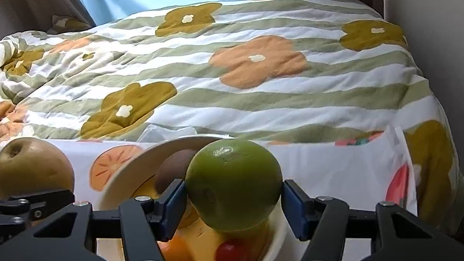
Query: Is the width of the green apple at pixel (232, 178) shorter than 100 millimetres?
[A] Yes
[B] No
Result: A
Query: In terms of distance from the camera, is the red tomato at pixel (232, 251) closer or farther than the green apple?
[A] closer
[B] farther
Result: B
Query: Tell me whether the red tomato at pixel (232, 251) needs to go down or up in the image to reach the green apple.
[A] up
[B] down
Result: A
